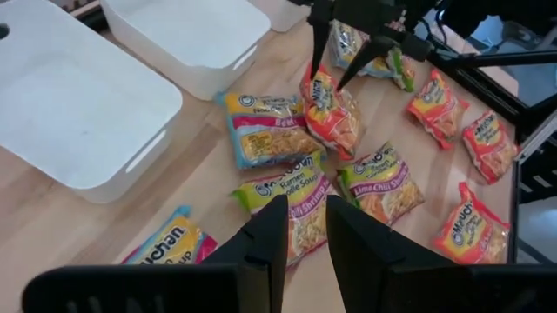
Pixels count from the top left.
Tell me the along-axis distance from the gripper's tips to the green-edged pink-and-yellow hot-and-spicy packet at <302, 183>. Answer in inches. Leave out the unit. 8
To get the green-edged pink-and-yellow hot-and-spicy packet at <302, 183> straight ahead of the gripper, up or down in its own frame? down
